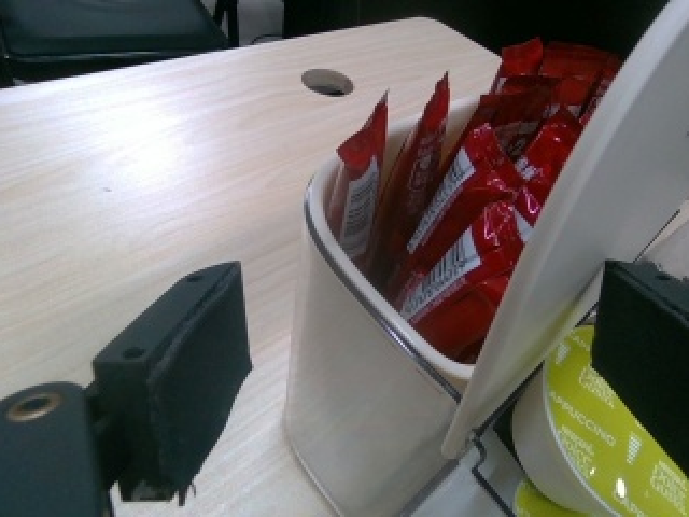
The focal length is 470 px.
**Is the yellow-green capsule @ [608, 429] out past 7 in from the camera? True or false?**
false

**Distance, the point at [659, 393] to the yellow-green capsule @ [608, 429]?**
2.0 in

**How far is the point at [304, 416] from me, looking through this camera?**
7.0 in

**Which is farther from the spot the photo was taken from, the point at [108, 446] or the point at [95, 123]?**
the point at [95, 123]

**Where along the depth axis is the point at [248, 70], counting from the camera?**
16.8 in

